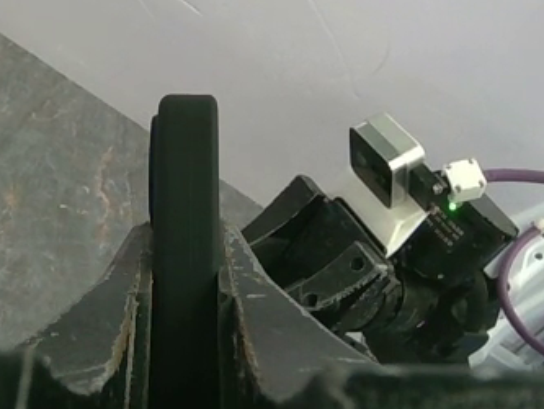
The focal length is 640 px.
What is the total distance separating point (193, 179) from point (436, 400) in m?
0.086

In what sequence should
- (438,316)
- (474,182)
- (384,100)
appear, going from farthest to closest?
(384,100) > (438,316) > (474,182)

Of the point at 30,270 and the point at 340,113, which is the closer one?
the point at 30,270

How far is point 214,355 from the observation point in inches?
4.19

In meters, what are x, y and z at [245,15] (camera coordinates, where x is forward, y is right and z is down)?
(0.809, -0.033, -0.242)

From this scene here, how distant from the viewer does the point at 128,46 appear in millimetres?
855

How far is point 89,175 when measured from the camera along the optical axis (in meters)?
0.721

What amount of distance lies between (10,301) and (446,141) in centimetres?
56.3

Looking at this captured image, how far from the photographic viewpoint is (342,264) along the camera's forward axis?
0.364 metres

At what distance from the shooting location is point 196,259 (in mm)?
111

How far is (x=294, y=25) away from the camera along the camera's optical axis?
31.69 inches

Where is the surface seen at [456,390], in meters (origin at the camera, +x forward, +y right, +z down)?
(0.035, 0.009, 0.010)

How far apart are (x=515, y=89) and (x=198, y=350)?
2.531ft

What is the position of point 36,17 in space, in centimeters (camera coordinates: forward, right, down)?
(85.9, -33.2, -26.4)

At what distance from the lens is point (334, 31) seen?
800 mm

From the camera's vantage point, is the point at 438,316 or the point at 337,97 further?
the point at 337,97

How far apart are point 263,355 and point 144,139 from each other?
2.590 ft

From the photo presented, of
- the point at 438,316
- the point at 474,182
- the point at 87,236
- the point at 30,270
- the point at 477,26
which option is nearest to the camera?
the point at 474,182

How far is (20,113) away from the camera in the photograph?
73.4 cm

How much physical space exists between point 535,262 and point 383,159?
0.211 metres

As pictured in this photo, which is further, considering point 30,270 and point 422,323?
point 30,270

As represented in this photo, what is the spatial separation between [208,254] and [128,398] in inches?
1.67

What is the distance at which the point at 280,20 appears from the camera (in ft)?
2.641
